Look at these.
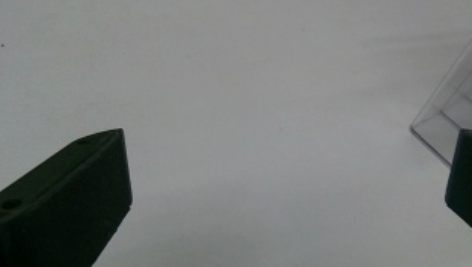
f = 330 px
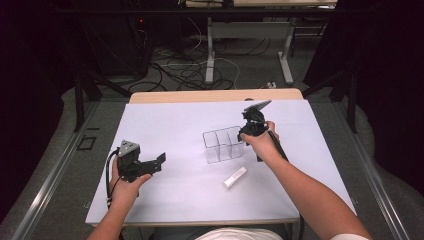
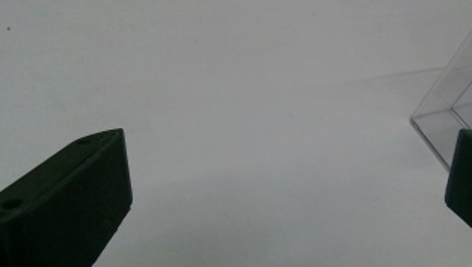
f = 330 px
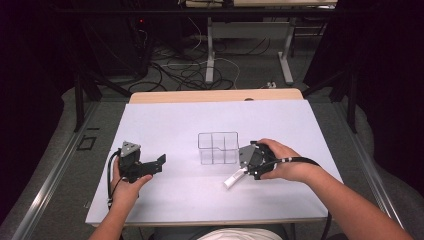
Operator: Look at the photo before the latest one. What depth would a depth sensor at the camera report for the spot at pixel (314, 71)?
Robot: ~265 mm.
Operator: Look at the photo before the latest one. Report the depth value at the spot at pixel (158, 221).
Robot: ~180 mm.
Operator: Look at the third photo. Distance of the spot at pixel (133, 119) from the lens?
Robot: ~221 mm.
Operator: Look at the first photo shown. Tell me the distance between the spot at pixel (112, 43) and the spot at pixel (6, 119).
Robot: ~101 mm.
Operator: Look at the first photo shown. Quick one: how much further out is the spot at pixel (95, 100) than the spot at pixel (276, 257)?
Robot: ~64 mm.
